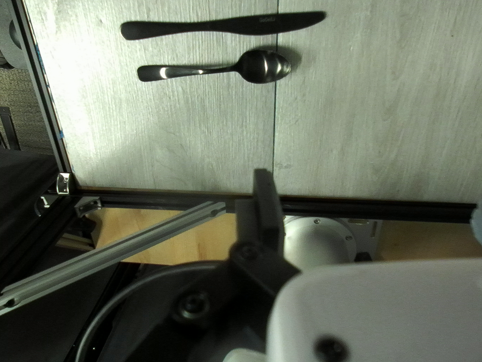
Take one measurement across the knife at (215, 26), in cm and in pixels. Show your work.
Physical size ≈ 23.7 cm
Opposite edges: (121, 32), (320, 21)
Size in pixels = sqrt((320 - 121)^2 + (32 - 21)^2) = 199 px
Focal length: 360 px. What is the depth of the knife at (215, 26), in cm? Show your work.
Depth = focal length * physical size / size in pixels = 360 * 23.7 / 199 = 42.9 cm
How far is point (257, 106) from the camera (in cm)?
46.9
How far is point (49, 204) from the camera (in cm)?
55.7
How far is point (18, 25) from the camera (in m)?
0.459
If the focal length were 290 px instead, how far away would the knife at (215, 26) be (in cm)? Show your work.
Depth = focal length * physical size / size in pixels = 290 * 23.7 / 199 = 34.5 cm
